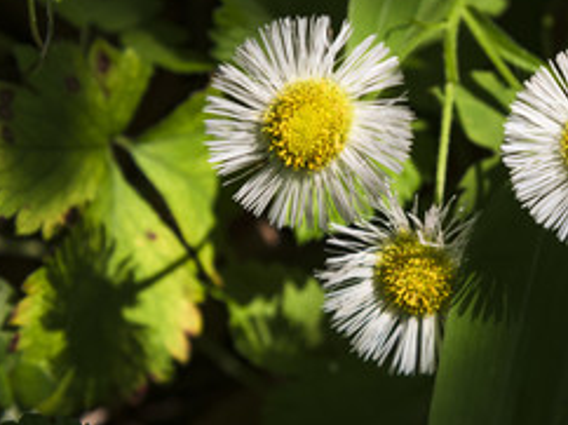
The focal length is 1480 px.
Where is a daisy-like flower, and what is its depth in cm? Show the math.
Position in the image: (308, 123)
Endpoints: (268, 24), (346, 219)
Span in the image = sqrt((346 - 268)^2 + (219 - 24)^2) = 210 px
Actual span: about 2.0 cm
Depth = focal length * actual span / span in the image = 1480 * 2.0 / 210 = 14.1 cm
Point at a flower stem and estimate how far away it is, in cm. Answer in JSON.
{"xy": [463, 15], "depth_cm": 15.1}
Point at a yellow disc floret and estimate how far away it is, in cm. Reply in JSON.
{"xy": [308, 123], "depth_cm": 13.7}
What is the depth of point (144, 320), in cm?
15.8
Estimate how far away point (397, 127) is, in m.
0.137
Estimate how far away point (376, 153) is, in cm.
13.8
